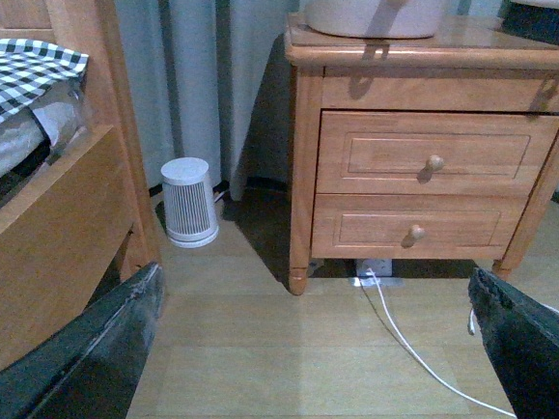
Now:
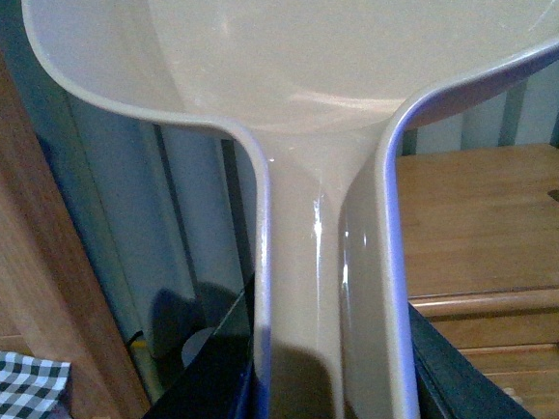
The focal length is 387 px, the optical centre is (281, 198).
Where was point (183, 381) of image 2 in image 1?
on the gripper
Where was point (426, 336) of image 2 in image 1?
on the gripper
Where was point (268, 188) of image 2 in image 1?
moved
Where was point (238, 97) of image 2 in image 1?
out of view
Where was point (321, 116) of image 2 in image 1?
out of view
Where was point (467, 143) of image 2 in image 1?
hidden
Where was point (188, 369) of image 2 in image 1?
on the gripper
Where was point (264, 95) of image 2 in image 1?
out of view
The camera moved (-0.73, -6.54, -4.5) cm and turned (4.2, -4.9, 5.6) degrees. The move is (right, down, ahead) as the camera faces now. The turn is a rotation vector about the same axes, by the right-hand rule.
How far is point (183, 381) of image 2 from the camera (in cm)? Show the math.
Same point in image 1: it moves with the camera, so can't triangulate
Depth ≈ 6.4 cm
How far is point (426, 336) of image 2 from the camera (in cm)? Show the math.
Same point in image 1: it moves with the camera, so can't triangulate
Depth ≈ 7.6 cm
